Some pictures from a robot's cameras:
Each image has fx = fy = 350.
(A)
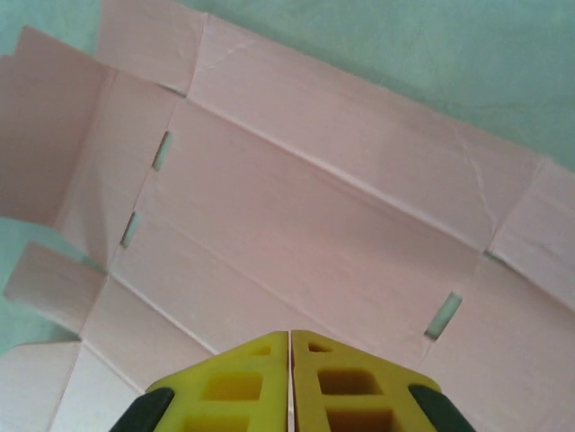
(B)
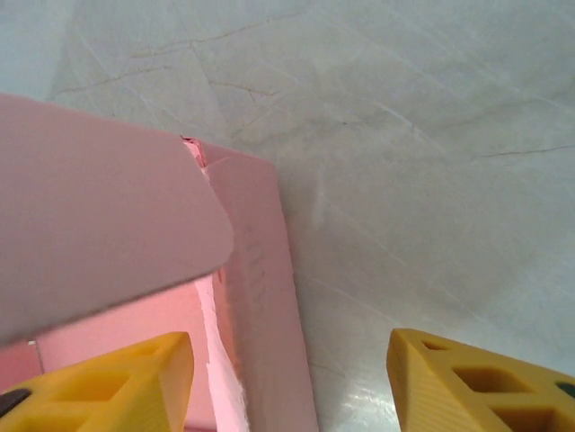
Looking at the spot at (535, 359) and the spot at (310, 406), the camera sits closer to the spot at (535, 359).
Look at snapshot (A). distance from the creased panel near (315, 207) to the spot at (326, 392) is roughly 8.7 centimetres
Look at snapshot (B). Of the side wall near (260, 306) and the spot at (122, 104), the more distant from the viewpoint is the spot at (122, 104).
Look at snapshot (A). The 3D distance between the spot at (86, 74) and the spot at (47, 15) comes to 4.5 centimetres.
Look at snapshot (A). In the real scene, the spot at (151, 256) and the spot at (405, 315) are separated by 12.2 centimetres, point to point.
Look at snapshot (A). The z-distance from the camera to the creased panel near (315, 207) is 14.9 centimetres.
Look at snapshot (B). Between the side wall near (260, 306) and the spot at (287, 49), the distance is 8.5 centimetres.
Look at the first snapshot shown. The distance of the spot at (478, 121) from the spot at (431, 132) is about 1.6 centimetres.
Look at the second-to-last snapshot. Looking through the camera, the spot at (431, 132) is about 13.3 centimetres away.
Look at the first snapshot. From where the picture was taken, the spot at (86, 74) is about 18.7 centimetres away.
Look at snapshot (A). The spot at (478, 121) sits 12.8 centimetres from the camera.
